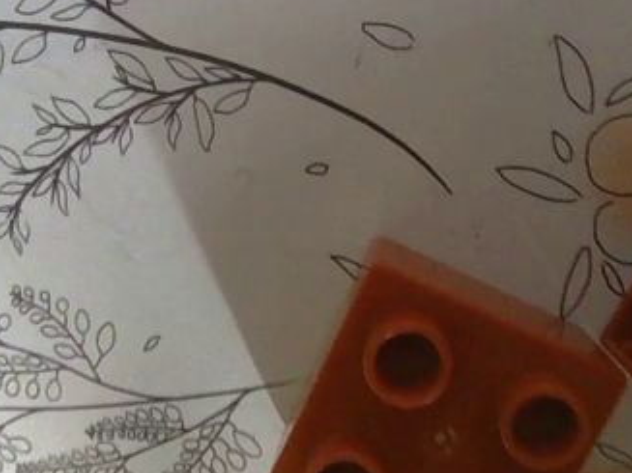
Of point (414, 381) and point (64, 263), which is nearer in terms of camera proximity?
point (414, 381)

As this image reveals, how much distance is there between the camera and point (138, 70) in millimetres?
101

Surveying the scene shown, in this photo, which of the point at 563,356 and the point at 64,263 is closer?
the point at 563,356

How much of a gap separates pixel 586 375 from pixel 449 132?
36 mm

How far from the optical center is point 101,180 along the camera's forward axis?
4.11 inches

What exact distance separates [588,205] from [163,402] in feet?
0.212

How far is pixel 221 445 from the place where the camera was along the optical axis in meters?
0.109

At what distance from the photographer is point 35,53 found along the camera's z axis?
0.336 feet

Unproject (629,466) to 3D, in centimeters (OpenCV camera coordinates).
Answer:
(4.4, 3.2, 10.4)

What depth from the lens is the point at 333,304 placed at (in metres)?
0.104

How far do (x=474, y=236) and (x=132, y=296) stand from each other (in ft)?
0.158

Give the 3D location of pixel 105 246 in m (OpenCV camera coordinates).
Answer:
(-0.029, 0.001, 0.106)

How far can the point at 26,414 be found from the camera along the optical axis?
0.111 m

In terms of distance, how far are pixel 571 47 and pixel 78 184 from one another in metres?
0.068

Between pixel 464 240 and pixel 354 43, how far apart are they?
30mm

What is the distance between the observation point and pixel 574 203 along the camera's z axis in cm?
9.9

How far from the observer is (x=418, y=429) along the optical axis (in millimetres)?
84

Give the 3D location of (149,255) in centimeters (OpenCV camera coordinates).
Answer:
(-2.3, 0.3, 10.5)

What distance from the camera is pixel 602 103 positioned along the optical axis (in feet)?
0.316
